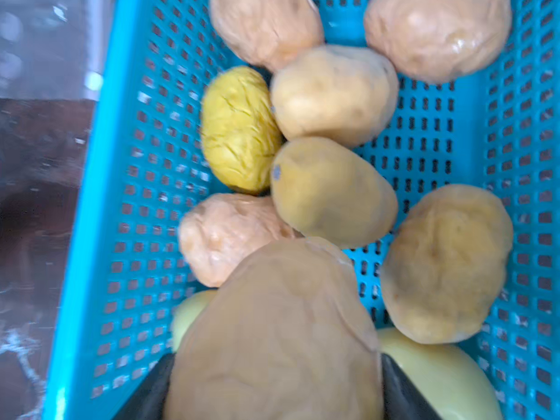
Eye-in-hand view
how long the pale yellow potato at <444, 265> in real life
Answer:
Roughly 8.8 cm at its longest.
